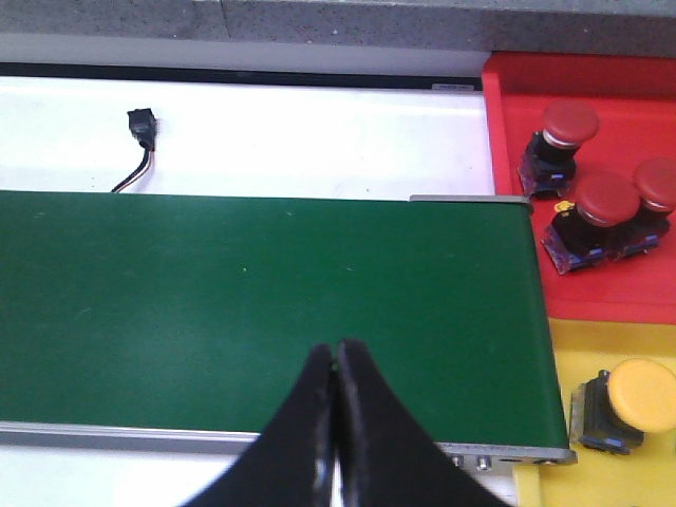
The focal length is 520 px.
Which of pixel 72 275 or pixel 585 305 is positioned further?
pixel 585 305

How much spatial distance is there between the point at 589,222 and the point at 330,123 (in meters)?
0.233

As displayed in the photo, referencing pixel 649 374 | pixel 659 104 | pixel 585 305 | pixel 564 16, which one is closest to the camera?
pixel 649 374

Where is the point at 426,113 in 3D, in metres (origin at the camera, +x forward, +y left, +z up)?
(0.468, -0.082, 0.115)

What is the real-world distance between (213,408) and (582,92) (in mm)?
404

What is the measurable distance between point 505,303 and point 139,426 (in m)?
0.210

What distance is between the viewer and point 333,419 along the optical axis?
0.086m

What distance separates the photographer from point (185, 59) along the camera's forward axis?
486mm

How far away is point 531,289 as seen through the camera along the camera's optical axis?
1.003 ft

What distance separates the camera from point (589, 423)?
0.302m

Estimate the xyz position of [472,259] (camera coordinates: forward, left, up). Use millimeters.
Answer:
(316, -84, -11)

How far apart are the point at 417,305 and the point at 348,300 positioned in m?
0.040

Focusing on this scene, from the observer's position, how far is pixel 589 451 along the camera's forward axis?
320 millimetres

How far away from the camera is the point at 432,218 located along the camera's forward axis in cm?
33.0

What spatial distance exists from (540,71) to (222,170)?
283 mm

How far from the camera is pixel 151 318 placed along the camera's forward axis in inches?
11.84

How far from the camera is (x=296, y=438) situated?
0.248 ft

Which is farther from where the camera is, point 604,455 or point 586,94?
point 586,94

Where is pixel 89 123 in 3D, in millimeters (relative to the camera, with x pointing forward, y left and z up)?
(472, 221, 107)

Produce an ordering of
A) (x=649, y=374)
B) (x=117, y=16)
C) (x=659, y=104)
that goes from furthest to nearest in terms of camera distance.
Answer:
(x=659, y=104), (x=117, y=16), (x=649, y=374)

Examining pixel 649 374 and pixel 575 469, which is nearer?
pixel 649 374

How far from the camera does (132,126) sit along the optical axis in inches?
17.71

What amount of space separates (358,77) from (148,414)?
349 mm
